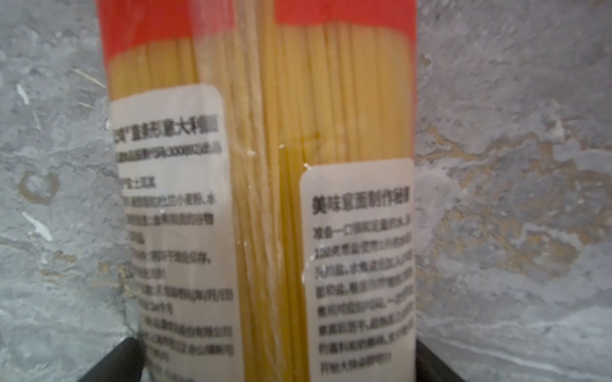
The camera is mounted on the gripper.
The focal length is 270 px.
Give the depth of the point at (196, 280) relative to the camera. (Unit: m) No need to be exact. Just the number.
0.06

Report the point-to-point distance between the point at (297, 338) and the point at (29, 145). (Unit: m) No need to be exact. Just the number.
0.10

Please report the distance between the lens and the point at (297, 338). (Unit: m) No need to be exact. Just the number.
0.06

